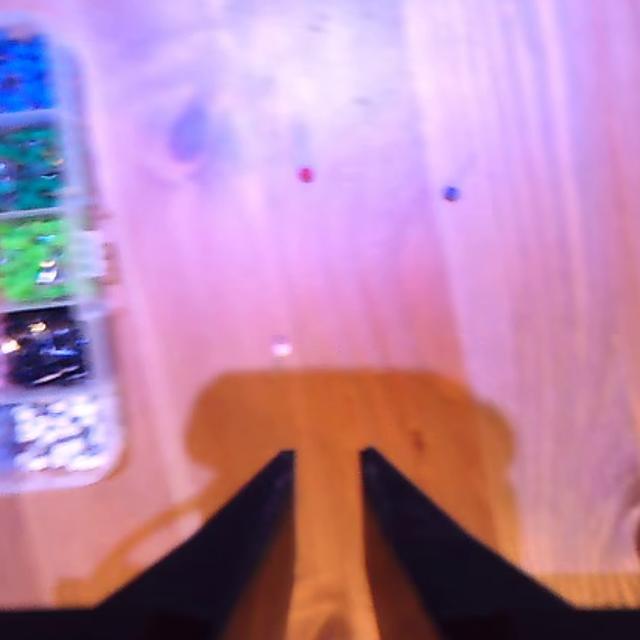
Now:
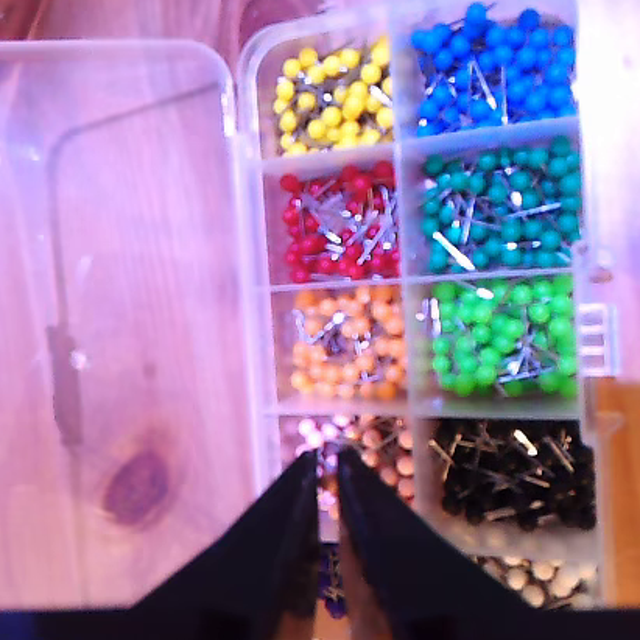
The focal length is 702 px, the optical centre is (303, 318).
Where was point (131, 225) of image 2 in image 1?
out of view
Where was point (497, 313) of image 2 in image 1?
[33, 242]
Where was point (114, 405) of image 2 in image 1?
out of view
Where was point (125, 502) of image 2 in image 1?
out of view
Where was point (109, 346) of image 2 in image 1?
out of view
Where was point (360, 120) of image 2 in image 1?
out of view
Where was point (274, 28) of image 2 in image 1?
out of view
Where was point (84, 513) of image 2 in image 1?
out of view
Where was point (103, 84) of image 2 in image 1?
out of view
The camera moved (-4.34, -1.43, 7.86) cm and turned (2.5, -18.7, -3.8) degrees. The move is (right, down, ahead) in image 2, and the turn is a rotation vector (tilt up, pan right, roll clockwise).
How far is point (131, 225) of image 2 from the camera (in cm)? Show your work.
Match in image 1: out of view, so can't triangulate
Depth by eye ≈ 17.3 cm
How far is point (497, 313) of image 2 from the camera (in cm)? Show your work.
Match in image 1: (33, 242)
Lens distortion: small
Corrected for the turn = (33, 242) rotated by (-2.5, 18.7, 3.8) degrees = (279, 268)
Shift in x = 279 − 497 = -218 px
Pixels from centre = 279 − 303 = -24 px
Depth = (focal length × move right − pixels from centre × move ahead) ÷ shift = (702 × (-4.34) − (-24) × 7.86) ÷ (-218) = (-3046.68 − (-188.64)) ÷ (-218) = -2858.04 ÷ (-218) = 13.1 cm
